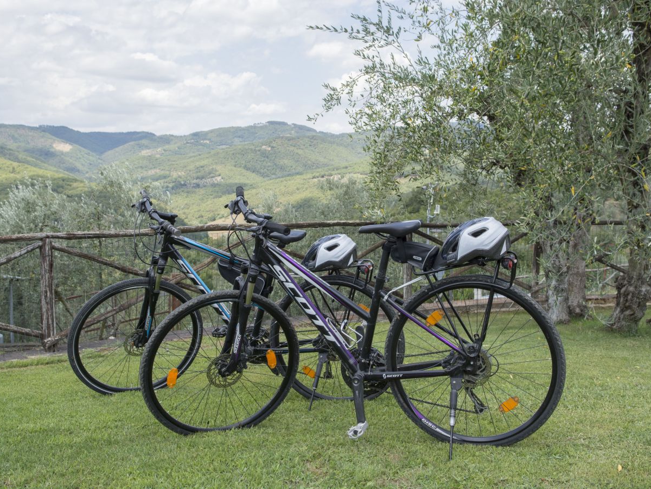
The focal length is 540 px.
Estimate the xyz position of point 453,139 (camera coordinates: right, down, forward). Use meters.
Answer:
(1.65, -1.35, 6.98)

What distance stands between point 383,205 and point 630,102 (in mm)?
3283

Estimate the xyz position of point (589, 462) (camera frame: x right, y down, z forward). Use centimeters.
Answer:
(139, 114, 285)

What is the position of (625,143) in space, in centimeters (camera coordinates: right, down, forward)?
(332, -112, 598)

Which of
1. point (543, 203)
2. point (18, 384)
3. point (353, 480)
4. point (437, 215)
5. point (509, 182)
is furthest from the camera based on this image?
point (437, 215)

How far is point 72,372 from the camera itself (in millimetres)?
5245

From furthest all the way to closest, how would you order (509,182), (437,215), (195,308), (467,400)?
(437,215), (509,182), (467,400), (195,308)

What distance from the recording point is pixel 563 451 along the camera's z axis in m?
2.99

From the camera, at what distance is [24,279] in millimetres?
8551

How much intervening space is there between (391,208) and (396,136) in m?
2.38

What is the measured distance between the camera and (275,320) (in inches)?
140

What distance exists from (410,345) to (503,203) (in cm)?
523

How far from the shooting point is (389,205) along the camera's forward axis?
9873mm

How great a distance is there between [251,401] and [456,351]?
1406mm

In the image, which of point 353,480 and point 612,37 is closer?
point 353,480

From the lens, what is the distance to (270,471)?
9.04 ft

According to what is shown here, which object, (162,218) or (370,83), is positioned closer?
(162,218)

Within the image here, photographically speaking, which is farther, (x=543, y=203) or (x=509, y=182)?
(x=509, y=182)

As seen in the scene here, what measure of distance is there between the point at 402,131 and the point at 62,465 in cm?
582

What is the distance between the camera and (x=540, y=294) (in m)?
9.22

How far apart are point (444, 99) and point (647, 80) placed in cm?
221

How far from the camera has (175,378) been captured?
332cm

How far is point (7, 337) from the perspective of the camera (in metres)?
7.81
